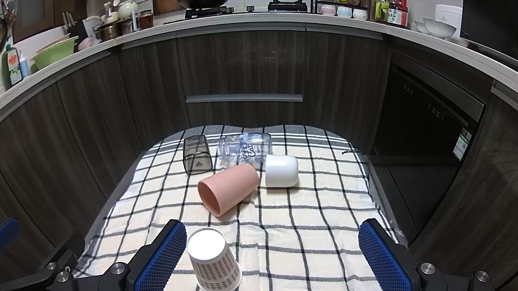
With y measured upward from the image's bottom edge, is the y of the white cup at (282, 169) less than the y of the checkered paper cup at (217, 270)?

no

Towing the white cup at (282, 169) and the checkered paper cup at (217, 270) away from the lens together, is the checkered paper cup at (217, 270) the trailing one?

yes

